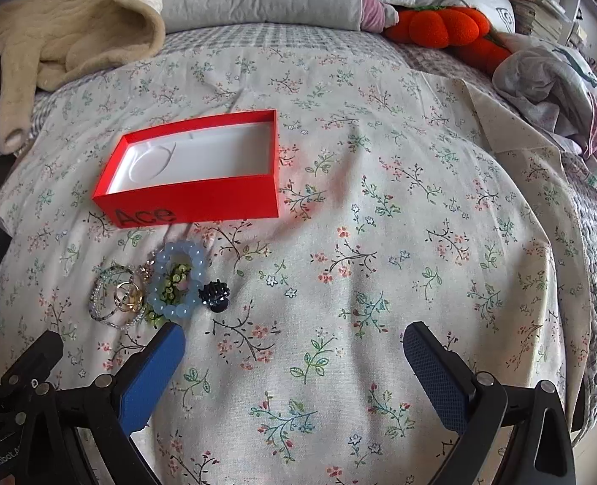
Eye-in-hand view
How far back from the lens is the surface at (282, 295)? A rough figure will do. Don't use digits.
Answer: two hundred four millimetres
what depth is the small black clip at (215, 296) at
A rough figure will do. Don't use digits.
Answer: one hundred eighty-six millimetres
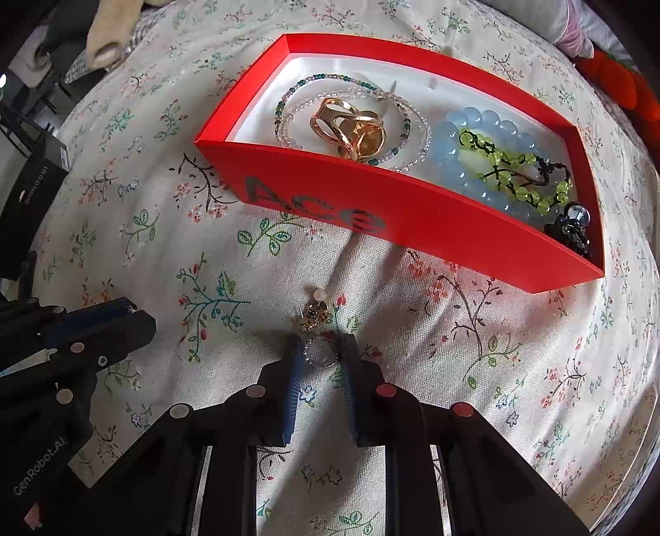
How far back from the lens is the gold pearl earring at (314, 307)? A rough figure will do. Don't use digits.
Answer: one hundred twenty-one millimetres
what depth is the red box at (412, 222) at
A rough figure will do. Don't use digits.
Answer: ninety-five millimetres
